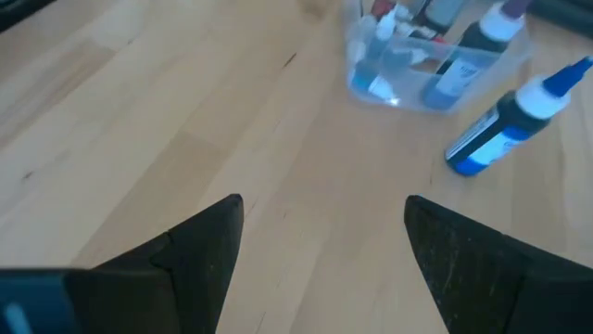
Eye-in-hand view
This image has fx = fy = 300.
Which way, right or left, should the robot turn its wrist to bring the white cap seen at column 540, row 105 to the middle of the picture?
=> Right
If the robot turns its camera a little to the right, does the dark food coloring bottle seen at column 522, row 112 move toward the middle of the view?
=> Yes
